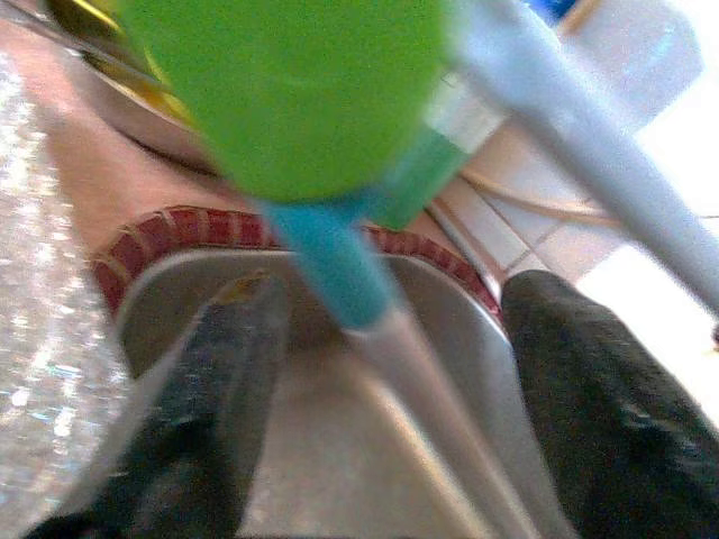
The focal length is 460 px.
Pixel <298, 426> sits 14.3 inches from the camera.
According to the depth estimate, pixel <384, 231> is 13.9 inches from the camera.
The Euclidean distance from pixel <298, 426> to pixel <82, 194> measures 9.9 inches.
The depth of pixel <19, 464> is 3.5 inches.
